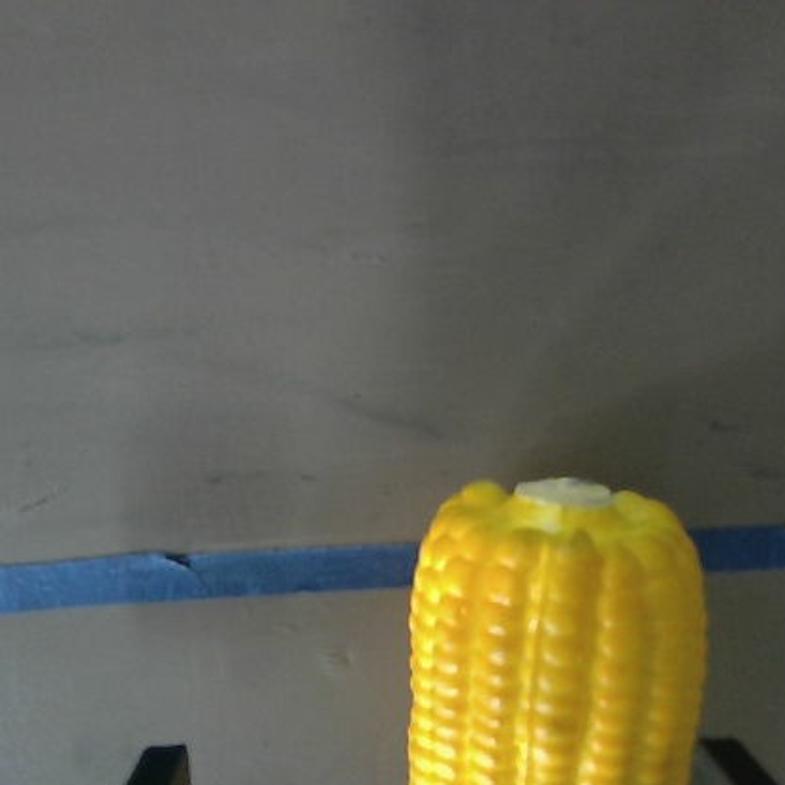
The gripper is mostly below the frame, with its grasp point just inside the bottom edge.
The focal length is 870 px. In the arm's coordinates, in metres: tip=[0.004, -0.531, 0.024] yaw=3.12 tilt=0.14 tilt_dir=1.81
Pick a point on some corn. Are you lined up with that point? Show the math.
Corn: pixel (560, 588)
Where the gripper would land: (433, 767)
Error right in the picture ≈ 0.017 m
Error up in the picture ≈ 0.042 m
Picture right, in the arm's axes = (cos(yaw), sin(yaw)) = (cos(3.12), sin(3.12)) = (-1.000, 0.022)
Picture up, in the arm's axes = (-sin(yaw), cos(yaw)) = (-0.022, -1.000)
Move = error right × picture right + error up × picture up = 0.017 × (-1.000, 0.022) + 0.042 × (-0.022, -1.000) = (-0.018, -0.042) m
Target = tip + move = (0.004, -0.531) + (-0.018, -0.042) = (-0.014, -0.573) m
Distance to move = √((-0.018)² + (-0.042)²) = 0.046 m
Lined up (within 0.02 m)? 0.046 ≥ 0.02, so no
